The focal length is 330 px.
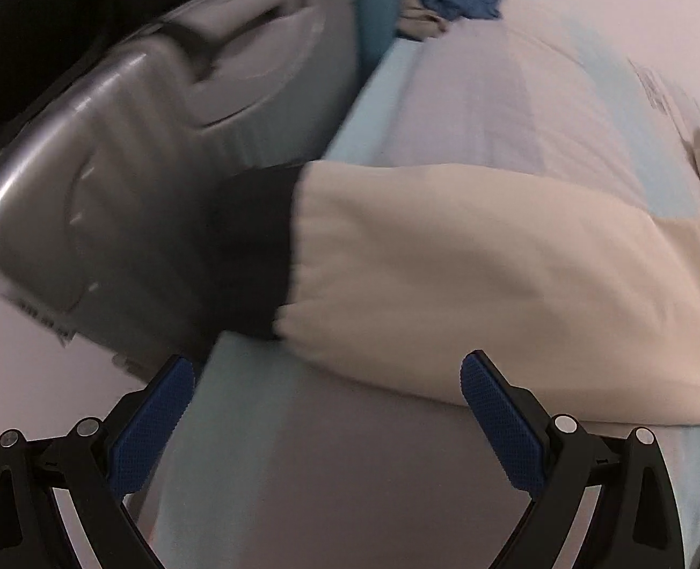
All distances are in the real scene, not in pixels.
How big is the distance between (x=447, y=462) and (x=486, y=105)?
334mm

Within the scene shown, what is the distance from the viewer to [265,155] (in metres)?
0.236

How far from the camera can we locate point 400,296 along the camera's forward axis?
156mm

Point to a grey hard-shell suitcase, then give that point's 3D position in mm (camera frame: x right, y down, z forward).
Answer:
[131,129], at (-102, -72, 119)

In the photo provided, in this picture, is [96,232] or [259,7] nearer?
[96,232]

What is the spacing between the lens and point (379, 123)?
0.301 meters

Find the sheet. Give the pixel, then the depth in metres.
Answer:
(517,93), 0.313 metres

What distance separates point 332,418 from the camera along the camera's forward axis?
159 millimetres

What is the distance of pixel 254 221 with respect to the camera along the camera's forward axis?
0.176 metres

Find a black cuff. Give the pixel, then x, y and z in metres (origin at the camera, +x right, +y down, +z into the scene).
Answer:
(260, 249), at (-0.049, -0.019, 0.175)

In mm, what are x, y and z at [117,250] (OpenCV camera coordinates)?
(-114, -16, 134)

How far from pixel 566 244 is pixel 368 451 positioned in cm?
16.4

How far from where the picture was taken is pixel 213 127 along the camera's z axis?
0.173 meters

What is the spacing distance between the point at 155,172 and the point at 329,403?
0.493 feet

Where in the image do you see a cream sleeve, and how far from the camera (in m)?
(464, 281), 0.154 m

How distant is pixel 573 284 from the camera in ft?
0.524

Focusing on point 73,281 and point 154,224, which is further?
point 154,224

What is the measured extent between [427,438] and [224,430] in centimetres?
11.0

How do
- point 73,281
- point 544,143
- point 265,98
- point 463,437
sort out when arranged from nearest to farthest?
point 73,281 → point 463,437 → point 265,98 → point 544,143

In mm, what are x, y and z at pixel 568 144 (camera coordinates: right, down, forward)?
(234, -143, 270)

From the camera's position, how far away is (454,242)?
16.0 centimetres
